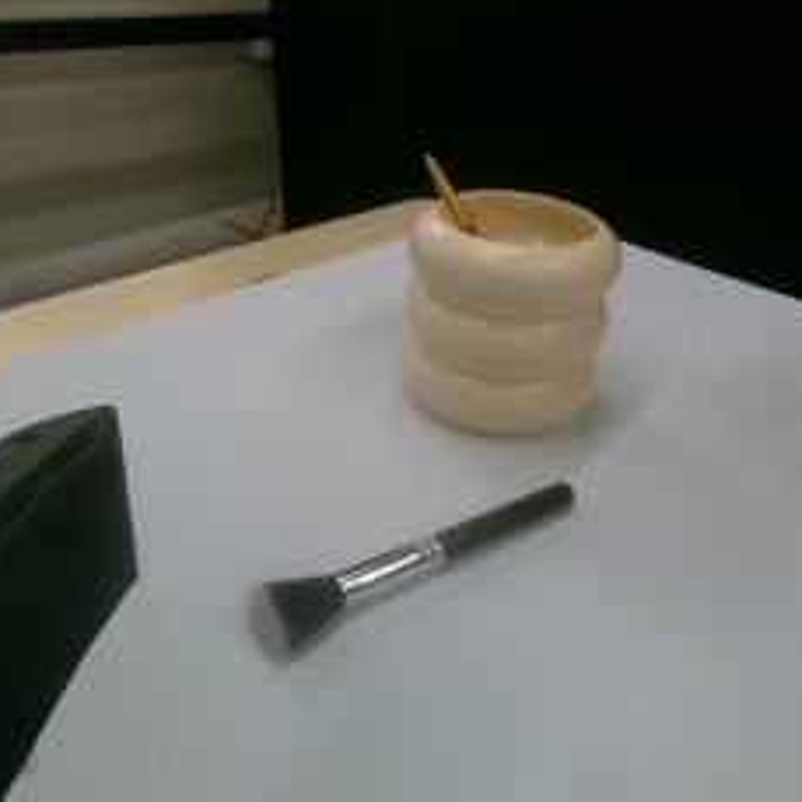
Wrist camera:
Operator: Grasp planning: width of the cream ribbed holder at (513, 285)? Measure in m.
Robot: Probably around 0.094 m.
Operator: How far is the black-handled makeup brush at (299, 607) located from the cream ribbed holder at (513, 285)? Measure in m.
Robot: Roughly 0.162 m in a straight line.
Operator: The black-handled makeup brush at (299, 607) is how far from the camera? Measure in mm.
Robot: 257 mm or so.
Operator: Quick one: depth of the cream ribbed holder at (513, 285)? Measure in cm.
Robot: 33.2 cm from the camera.
